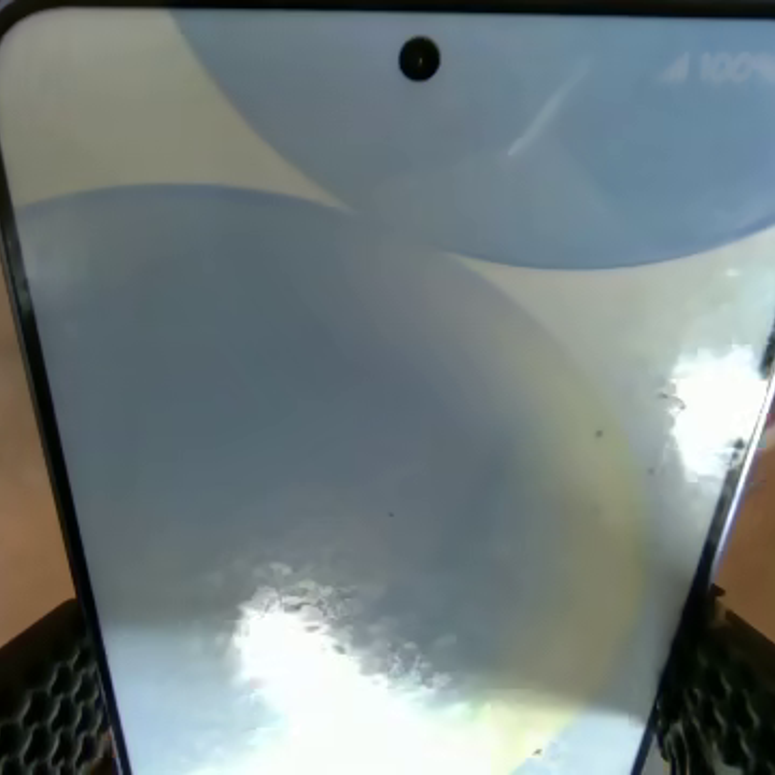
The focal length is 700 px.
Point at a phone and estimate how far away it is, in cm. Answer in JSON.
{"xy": [412, 235], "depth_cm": 6.1}
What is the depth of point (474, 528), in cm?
7.5
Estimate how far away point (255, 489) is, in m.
0.073
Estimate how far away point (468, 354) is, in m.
0.066
